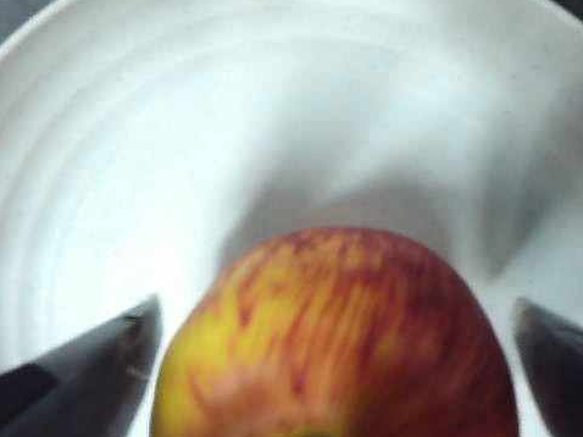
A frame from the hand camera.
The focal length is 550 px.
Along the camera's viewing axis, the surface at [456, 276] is ten centimetres out.
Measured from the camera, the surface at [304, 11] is thirteen centimetres away.
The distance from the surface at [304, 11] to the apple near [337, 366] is eight centimetres.
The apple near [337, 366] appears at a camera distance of eight centimetres.
